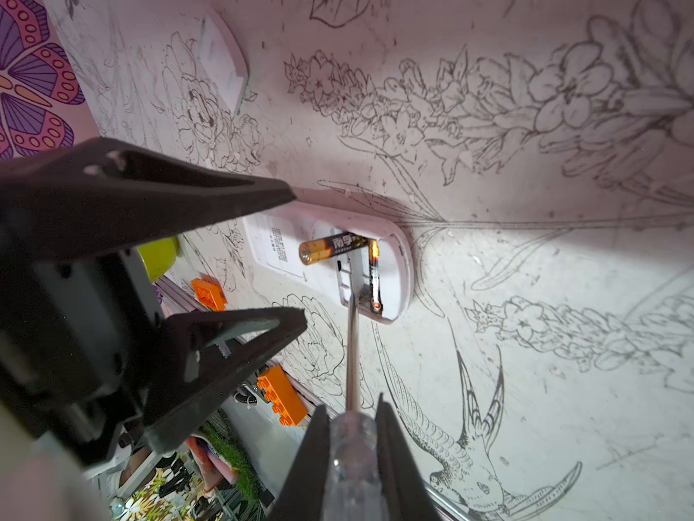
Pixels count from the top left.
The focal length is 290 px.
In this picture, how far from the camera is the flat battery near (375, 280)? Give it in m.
I'd say 0.160 metres.
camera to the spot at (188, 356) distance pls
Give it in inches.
Approximately 5.7 inches.
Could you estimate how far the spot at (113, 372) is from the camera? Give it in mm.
Approximately 110 millimetres.
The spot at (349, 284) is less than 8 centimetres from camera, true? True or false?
False
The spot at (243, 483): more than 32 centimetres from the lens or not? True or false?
True
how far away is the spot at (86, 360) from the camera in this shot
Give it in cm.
I'd estimate 9.7 centimetres.
